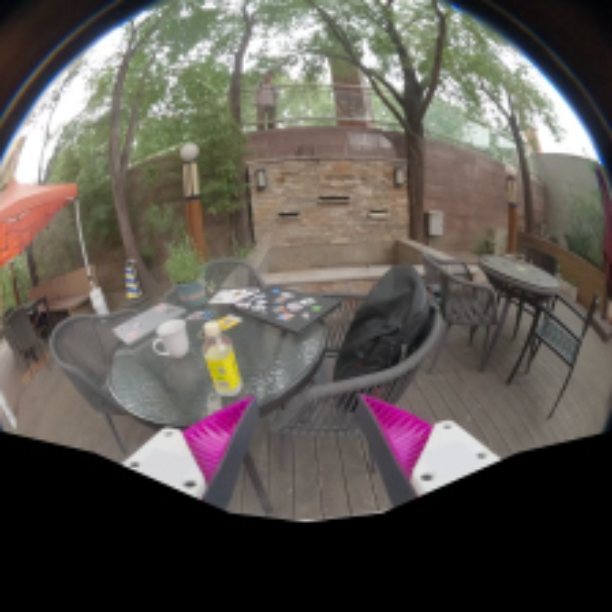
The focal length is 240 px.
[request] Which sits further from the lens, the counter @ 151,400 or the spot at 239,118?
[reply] the spot at 239,118
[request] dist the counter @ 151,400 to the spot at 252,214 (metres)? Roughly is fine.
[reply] about 3.4 m
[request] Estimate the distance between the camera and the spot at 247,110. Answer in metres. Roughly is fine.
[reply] about 2.8 m
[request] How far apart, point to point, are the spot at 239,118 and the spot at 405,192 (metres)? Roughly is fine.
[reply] about 2.8 m
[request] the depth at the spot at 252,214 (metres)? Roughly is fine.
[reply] about 3.4 m
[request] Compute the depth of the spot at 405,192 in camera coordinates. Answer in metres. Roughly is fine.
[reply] about 3.4 m
